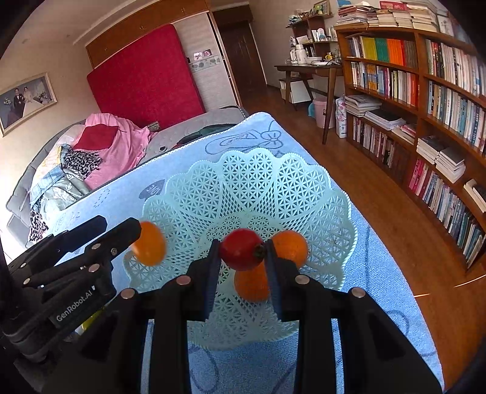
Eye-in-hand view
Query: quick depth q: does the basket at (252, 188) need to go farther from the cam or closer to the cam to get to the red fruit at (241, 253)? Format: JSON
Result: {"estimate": "closer"}
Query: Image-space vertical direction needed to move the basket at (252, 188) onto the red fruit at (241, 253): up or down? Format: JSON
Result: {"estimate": "down"}
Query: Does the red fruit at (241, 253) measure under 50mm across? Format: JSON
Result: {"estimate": true}
